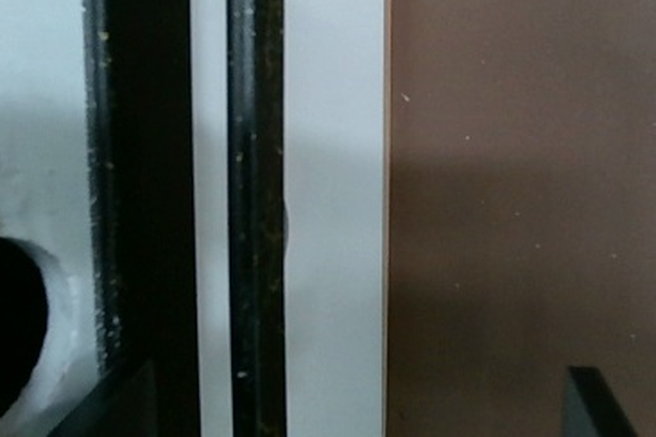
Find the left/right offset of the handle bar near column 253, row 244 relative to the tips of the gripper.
left: 21 mm
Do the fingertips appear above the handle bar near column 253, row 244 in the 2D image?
no
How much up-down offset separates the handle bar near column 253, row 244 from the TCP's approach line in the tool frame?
up: 43 mm
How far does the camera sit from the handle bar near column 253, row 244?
roughly 144 mm
